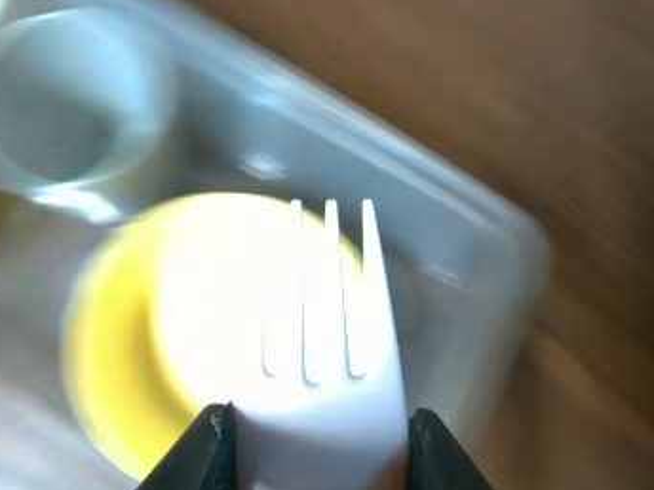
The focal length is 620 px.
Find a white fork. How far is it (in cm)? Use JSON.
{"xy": [324, 413], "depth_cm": 9.1}
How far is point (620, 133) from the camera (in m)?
0.334
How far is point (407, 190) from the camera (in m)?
0.324
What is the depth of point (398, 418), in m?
0.092
